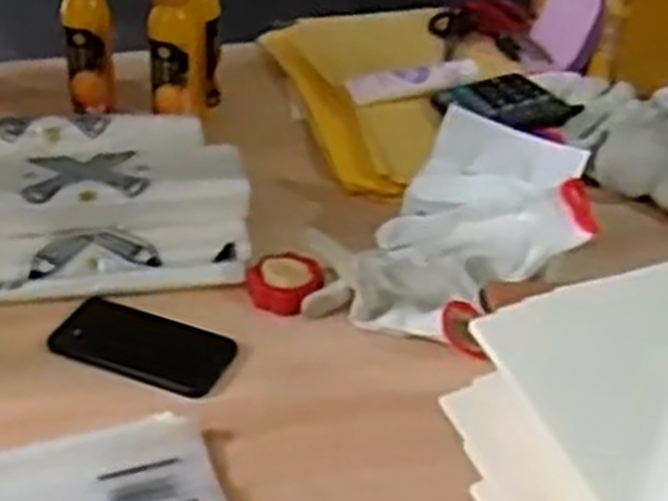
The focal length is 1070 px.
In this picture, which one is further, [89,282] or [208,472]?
[89,282]

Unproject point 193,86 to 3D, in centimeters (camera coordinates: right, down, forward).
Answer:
(-14.8, -17.1, 111.5)

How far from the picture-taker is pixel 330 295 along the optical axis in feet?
2.99

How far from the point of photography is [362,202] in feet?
3.44

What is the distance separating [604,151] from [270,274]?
370 mm

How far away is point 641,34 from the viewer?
120.5 centimetres

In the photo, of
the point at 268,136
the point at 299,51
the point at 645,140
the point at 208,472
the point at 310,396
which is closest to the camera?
the point at 208,472

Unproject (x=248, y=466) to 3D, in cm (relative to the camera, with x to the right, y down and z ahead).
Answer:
(-6.2, 15.6, 76.2)

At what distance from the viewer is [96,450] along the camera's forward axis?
74.6 cm

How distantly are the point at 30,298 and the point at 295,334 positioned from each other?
230 mm

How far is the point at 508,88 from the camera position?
46.16 inches

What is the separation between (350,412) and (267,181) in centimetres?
37.1

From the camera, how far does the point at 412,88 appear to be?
1167 mm

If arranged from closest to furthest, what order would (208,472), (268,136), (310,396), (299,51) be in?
(208,472) < (310,396) < (268,136) < (299,51)

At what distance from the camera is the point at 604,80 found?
1225mm

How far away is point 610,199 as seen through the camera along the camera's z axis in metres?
1.09

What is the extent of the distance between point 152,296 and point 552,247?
34.2 centimetres

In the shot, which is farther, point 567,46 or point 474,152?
point 567,46

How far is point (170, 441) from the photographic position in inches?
29.99

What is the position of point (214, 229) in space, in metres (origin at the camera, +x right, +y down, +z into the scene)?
(-0.105, -0.018, 0.934)

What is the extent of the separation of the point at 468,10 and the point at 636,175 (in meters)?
0.38

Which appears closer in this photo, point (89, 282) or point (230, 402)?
point (230, 402)

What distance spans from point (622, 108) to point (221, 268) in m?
0.48
